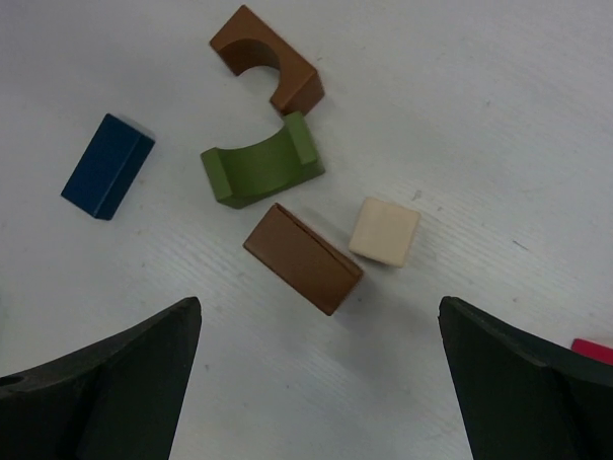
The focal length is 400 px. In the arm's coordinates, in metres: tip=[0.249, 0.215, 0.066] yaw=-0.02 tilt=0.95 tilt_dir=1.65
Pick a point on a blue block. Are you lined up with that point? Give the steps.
Blue block: pixel (118, 151)
Going straight down, the gripper lands at: (337, 292)
Error right in the image ≈ -0.134 m
Error up in the image ≈ 0.083 m
Image right, in the arm's axes = (cos(yaw), sin(yaw)) = (cos(-0.02), sin(-0.02)) = (1.000, -0.020)
Image up, in the arm's axes = (-sin(yaw), cos(yaw)) = (0.020, 1.000)
Move = error right × image right + error up × image up = -0.134 × (1.000, -0.020) + 0.083 × (0.020, 1.000) = (-0.132, 0.086) m
New position = tip + move = (0.249, 0.215) + (-0.132, 0.086) = (0.117, 0.301) m
Length of the move = √((-0.132)² + 0.086²) = 0.158 m
Lined up (within 0.02 m)? 0.158 ≥ 0.02, so no
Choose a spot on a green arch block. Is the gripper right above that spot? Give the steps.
Green arch block: pixel (246, 174)
Going straight down, the gripper lands at: (337, 292)
Error right in the image ≈ -0.052 m
Error up in the image ≈ 0.065 m
Image right, in the arm's axes = (cos(yaw), sin(yaw)) = (cos(-0.02), sin(-0.02)) = (1.000, -0.020)
Image up, in the arm's axes = (-sin(yaw), cos(yaw)) = (0.020, 1.000)
Move = error right × image right + error up × image up = -0.052 × (1.000, -0.020) + 0.065 × (0.020, 1.000) = (-0.051, 0.066) m
New position = tip + move = (0.249, 0.215) + (-0.051, 0.066) = (0.198, 0.281) m
Length of the move = √((-0.051)² + 0.066²) = 0.083 m
Lined up (within 0.02 m)? 0.083 ≥ 0.02, so no
